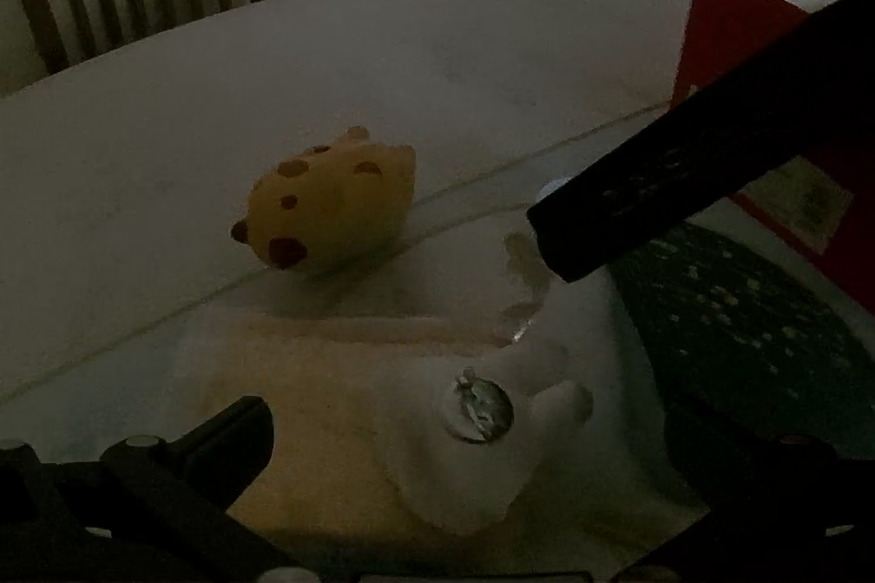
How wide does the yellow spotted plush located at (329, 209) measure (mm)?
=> 46 mm
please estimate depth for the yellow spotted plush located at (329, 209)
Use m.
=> 0.22 m
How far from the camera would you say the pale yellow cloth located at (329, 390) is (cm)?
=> 19 cm
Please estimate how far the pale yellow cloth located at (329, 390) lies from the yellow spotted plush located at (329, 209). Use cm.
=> 7 cm
